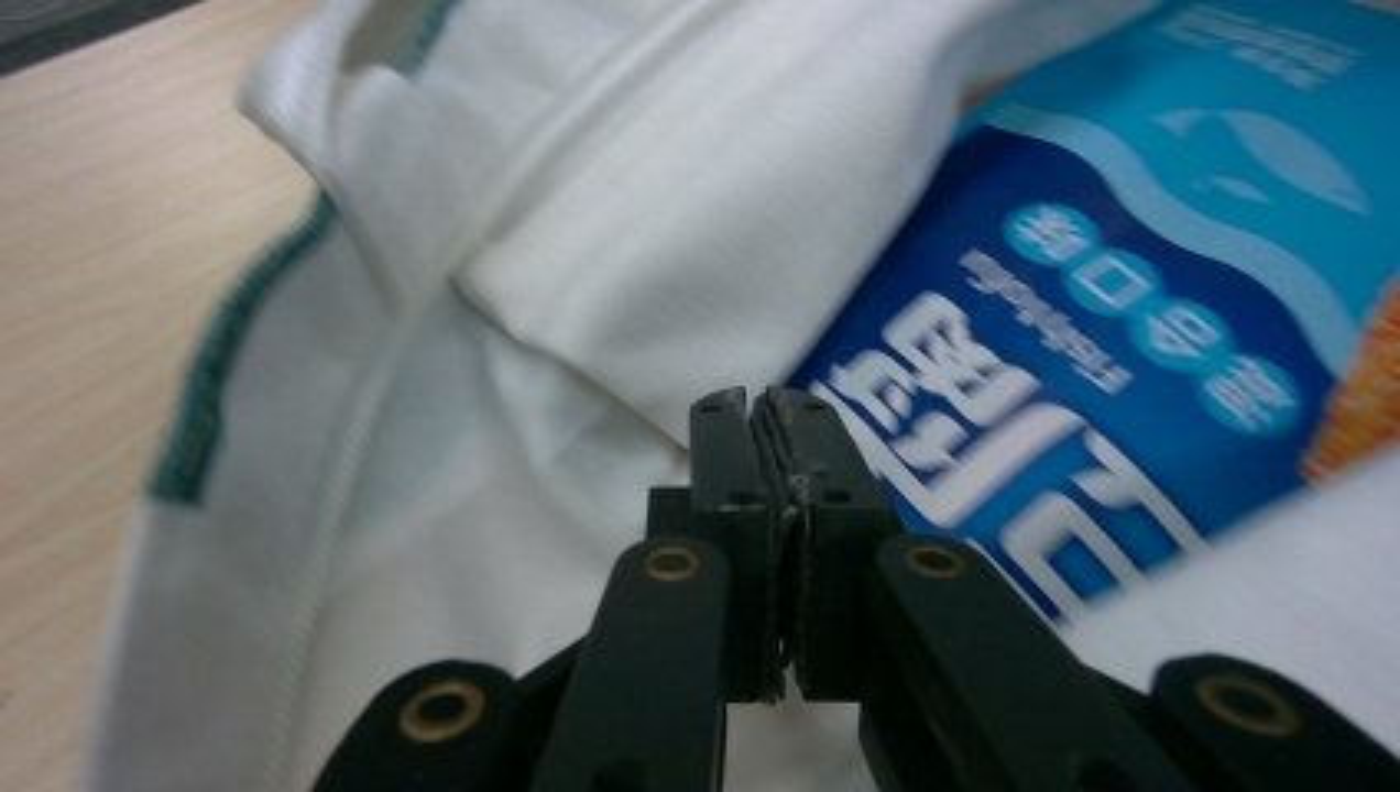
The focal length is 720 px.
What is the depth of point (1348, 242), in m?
0.141
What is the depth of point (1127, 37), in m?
0.172
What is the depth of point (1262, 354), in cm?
13.4
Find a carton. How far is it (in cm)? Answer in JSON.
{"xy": [1058, 381], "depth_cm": 13.5}
